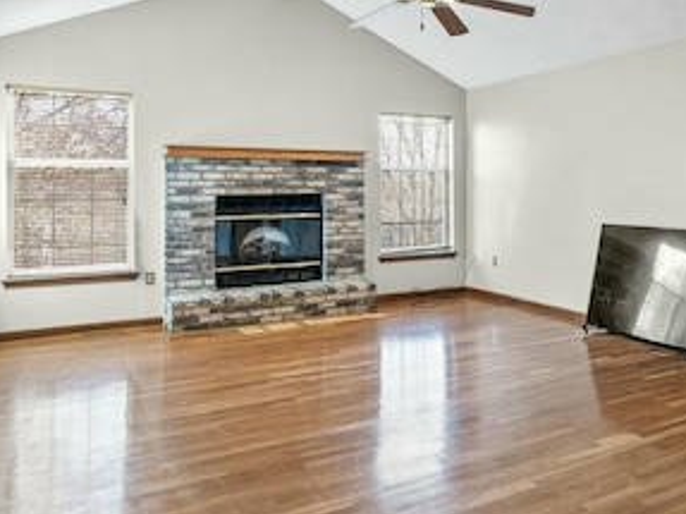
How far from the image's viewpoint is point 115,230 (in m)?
7.32

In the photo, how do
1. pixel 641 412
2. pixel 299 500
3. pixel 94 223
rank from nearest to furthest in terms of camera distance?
pixel 299 500 < pixel 641 412 < pixel 94 223

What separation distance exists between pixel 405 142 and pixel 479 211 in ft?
3.85

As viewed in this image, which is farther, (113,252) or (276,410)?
(113,252)

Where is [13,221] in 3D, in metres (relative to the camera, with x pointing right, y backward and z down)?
(-2.67, -7.00, -0.36)

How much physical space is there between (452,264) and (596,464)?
5.36 metres

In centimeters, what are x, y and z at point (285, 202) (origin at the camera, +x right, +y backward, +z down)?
(-53, -781, -59)

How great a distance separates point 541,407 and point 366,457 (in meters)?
1.16

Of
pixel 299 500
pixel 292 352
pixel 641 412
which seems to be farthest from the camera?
pixel 292 352

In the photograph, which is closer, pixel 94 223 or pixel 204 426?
pixel 204 426

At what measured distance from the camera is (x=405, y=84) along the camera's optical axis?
818cm

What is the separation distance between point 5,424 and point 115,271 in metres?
2.75

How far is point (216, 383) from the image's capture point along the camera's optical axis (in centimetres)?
525

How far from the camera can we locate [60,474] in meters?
3.83

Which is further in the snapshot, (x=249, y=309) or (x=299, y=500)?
(x=249, y=309)

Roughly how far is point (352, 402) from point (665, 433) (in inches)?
72.3

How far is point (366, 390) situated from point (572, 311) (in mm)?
2875

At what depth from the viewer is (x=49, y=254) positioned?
7.16 metres

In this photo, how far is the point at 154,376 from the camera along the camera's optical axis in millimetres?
5552

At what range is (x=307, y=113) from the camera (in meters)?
7.80

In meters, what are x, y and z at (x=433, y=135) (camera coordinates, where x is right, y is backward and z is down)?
(1.08, -8.53, -1.44)

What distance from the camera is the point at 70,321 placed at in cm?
717

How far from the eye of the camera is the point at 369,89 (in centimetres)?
802
